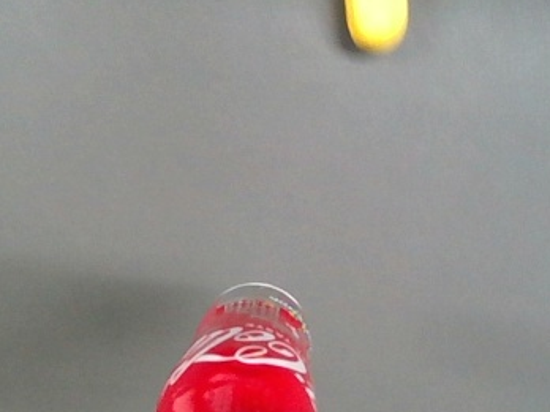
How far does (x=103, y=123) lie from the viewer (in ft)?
1.709

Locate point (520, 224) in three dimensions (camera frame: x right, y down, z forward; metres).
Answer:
(0.219, 0.018, 0.554)

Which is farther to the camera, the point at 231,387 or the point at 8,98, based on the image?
the point at 8,98

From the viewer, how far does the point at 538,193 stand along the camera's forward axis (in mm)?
550

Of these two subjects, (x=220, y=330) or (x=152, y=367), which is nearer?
(x=220, y=330)

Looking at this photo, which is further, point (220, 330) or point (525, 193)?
point (525, 193)

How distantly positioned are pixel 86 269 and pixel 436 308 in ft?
1.055

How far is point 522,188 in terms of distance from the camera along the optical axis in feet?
1.801

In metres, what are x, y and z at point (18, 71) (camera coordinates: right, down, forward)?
(-0.214, -0.111, 0.511)

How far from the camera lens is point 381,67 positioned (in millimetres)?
527

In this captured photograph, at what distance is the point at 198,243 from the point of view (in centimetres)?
53.9

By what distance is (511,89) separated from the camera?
536mm

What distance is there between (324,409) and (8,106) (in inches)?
15.51

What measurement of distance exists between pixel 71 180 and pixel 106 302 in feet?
0.370

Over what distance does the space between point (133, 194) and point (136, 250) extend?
4.9cm

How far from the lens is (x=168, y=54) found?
517 mm

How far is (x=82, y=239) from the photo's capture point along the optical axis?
1.748ft
